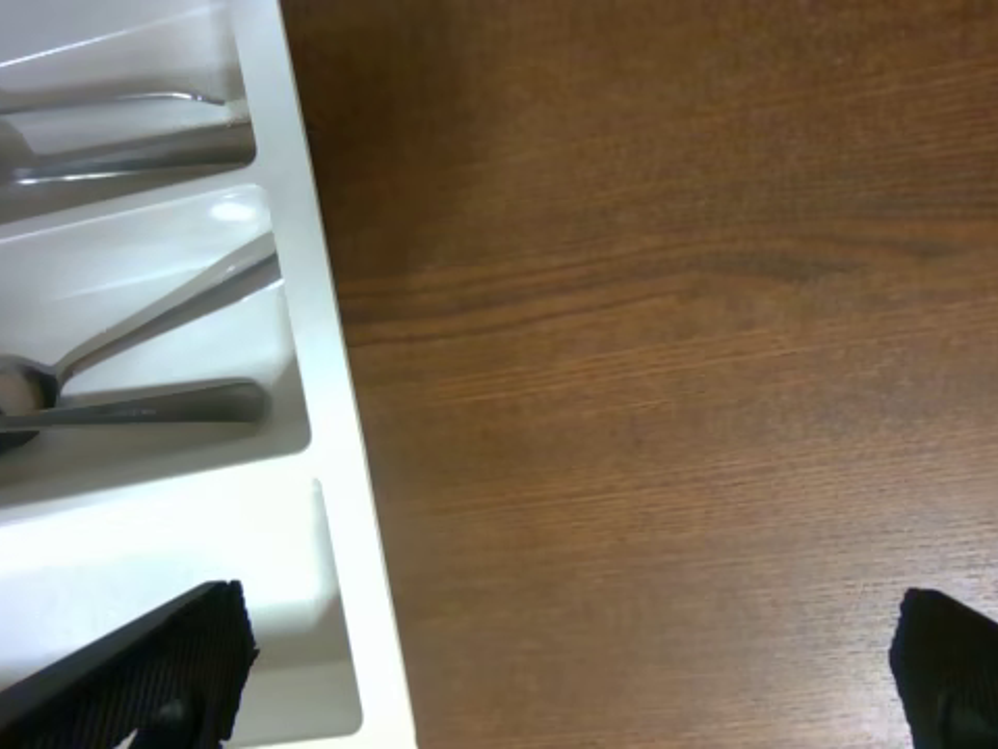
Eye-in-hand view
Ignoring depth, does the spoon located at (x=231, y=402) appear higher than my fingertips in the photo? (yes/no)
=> Yes.
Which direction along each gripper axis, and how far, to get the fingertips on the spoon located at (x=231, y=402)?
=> Left by 5.8 inches, down by 2.5 inches, forward by 7.4 inches.
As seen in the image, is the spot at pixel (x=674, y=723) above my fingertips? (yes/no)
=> No.
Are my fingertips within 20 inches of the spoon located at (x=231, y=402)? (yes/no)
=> Yes.
